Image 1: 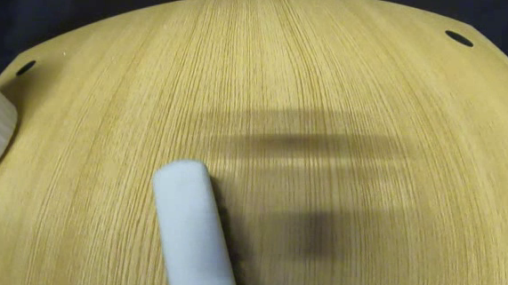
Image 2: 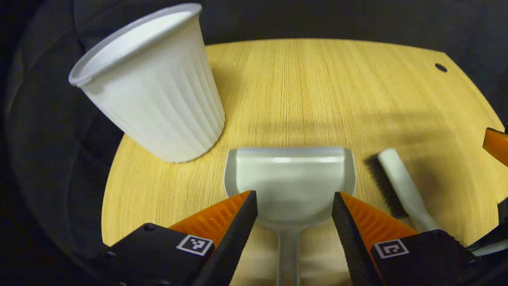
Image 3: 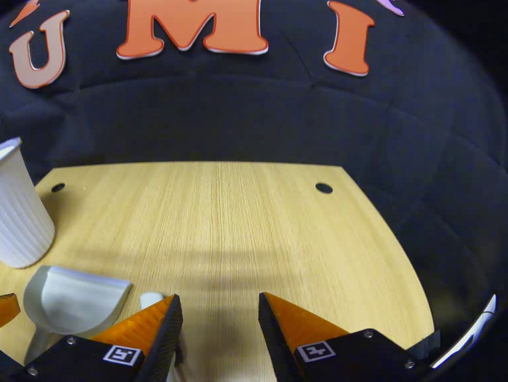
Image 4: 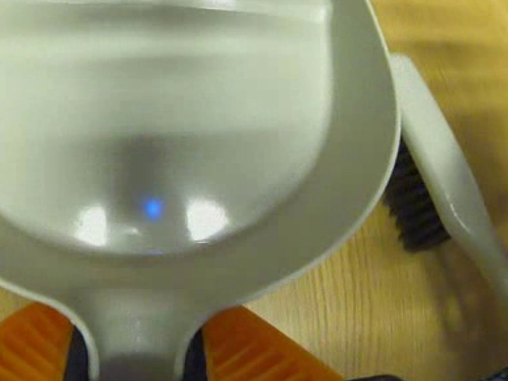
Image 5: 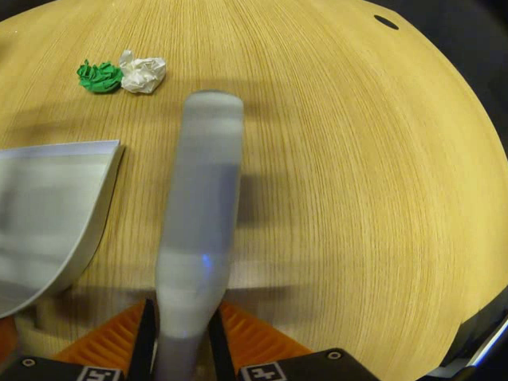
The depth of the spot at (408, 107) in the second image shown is 23.1 centimeters.
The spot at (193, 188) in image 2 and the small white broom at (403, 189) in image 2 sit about 24.8 centimeters from each other.
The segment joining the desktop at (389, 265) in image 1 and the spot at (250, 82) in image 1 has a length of 20.8 centimeters.
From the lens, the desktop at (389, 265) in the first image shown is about 15.8 centimeters away.
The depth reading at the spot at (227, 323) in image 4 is 11.7 centimeters.
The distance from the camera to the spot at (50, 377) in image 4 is 8.1 centimeters.
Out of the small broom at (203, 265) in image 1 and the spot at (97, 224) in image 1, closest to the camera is the small broom at (203, 265) in image 1.
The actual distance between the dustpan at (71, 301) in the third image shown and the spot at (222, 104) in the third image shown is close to 58.1 centimeters.
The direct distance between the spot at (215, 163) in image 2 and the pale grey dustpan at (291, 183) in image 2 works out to 10.3 centimeters.
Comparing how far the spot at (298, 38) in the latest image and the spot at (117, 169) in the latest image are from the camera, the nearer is the spot at (117, 169) in the latest image.
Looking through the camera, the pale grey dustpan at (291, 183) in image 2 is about 20.5 centimeters away.
